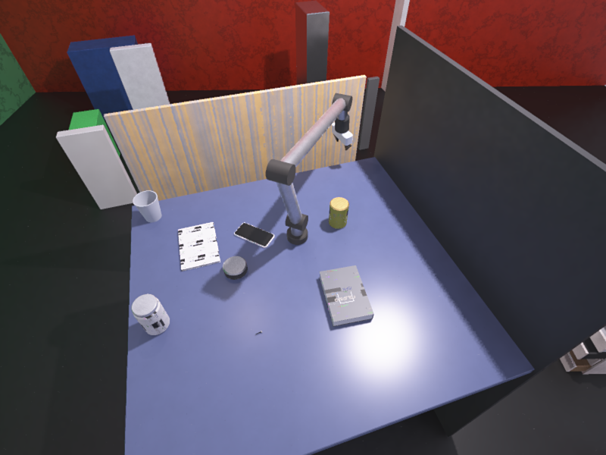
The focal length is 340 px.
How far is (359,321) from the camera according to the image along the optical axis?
3.641 feet

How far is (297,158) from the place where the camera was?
1.031 metres

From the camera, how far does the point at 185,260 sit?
49.85 inches

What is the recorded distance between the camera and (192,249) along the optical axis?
129.9 cm

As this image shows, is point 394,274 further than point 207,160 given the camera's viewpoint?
No

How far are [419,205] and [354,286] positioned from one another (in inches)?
19.09

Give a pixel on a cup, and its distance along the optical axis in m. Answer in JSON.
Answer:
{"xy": [150, 210], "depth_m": 1.352}

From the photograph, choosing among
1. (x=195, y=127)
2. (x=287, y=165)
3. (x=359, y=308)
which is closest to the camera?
(x=287, y=165)

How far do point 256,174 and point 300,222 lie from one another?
71.0cm

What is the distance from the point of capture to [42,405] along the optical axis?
1728mm

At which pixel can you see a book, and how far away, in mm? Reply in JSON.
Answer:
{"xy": [198, 246], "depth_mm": 1309}

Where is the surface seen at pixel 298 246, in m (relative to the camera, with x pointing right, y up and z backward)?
(-0.019, -0.074, -1.319)

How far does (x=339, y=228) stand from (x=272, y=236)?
270 millimetres

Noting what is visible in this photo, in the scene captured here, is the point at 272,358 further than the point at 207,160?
No

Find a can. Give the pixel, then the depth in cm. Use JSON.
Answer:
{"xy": [235, 268], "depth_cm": 121.1}

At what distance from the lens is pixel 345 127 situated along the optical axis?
58.40 inches

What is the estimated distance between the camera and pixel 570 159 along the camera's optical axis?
2.510ft

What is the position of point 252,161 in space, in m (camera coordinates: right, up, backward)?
(-0.262, 0.341, -1.791)

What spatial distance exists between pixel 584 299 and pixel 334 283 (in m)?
0.661

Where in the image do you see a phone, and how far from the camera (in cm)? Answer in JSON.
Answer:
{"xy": [254, 235], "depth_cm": 134.8}

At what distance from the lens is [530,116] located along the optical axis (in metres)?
0.844
